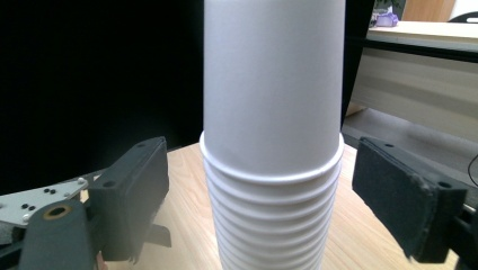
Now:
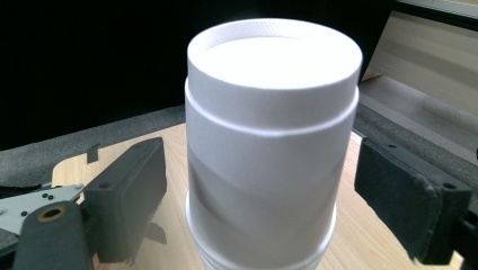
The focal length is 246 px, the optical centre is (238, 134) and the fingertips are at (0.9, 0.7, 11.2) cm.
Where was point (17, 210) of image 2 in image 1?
[17, 204]
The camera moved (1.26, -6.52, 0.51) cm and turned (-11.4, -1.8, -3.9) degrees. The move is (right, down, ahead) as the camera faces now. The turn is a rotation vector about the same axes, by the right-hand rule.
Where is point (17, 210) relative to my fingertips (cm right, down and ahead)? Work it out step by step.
In image 1: (17, 204)
Lens distortion: small
Corrected for the turn = (17, 204) rotated by (11.4, 1.8, 3.9) degrees = (34, 138)
Parallax in y = 138 - 210 = -72 px
Pixels from centre = 138 - 134 = 4 px
Depth = (focal length * move down - pixels from centre * move ahead) / parallax = (246 * (-6.52) - 4 * 0.51) / (-72) = (-1603.92 - 2.04) / (-72) = -1605.96 / (-72) = 22.3 cm
Right of the camera: about -20.3 cm
Down from the camera: about 7.0 cm
Offset = (right, down, depth) - fingertips = (-20.3, 7.0, 22.3) - (0.9, 0.7, 11.2) = (-21.2, 6.3, 11.1) cm
Between the fingers? no
